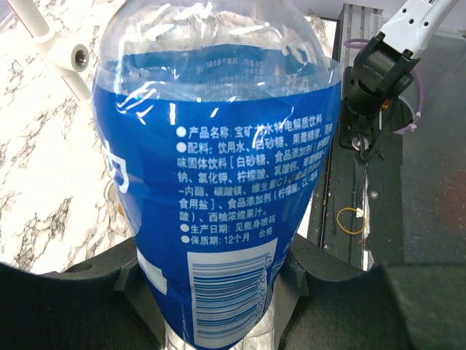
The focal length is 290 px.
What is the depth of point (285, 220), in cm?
7.1
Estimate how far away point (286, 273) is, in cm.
7.9
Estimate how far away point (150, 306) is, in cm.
9.0
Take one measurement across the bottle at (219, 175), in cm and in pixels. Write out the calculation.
True size ≈ 4.9 cm
Opposite edges: (111, 175), (318, 175)
Size in the image = 318 − 111 = 207 px
